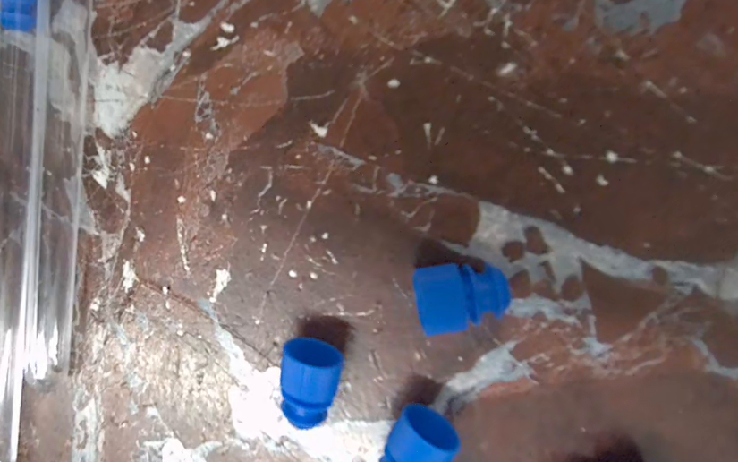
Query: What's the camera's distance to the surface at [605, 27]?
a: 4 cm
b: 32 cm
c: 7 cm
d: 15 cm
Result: d: 15 cm
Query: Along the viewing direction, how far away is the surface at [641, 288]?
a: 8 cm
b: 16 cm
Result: b: 16 cm
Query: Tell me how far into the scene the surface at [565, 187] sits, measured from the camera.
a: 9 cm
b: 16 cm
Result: b: 16 cm
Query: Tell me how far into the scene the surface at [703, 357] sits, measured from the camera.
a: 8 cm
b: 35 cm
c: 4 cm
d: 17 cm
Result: d: 17 cm
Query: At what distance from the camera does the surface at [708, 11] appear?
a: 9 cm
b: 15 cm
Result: b: 15 cm
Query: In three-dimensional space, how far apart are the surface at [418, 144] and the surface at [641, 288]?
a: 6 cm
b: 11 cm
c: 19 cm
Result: a: 6 cm
